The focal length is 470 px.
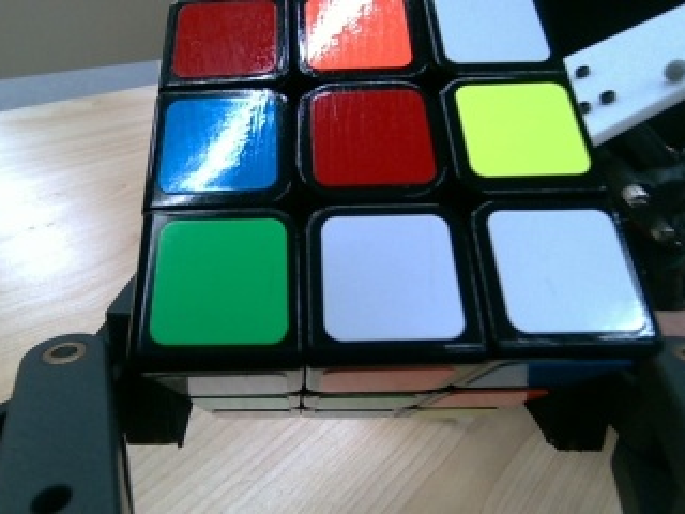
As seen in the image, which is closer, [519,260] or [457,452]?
[519,260]

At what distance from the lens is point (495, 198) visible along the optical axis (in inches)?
2.83

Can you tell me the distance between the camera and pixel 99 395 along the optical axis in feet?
0.199

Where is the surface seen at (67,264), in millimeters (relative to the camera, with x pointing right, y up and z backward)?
(-158, -4, -252)

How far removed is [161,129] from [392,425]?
0.565 feet

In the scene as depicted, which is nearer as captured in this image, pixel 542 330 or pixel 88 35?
pixel 542 330

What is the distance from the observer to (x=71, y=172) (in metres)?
0.330

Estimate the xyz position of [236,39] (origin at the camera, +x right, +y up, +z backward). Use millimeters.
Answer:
(-19, 38, -80)

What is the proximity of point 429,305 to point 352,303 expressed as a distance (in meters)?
0.010

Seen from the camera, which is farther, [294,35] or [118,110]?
[118,110]

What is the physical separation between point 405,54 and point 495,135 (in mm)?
21

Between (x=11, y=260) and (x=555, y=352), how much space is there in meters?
0.283

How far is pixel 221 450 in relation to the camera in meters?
0.183

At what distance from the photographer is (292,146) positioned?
0.073m

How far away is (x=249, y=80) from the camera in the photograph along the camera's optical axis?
7.7 cm

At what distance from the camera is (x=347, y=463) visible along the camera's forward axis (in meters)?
0.189

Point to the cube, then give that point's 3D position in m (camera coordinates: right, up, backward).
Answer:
(379,183), at (0.005, 0.011, -0.071)

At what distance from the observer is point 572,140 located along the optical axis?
0.076 metres
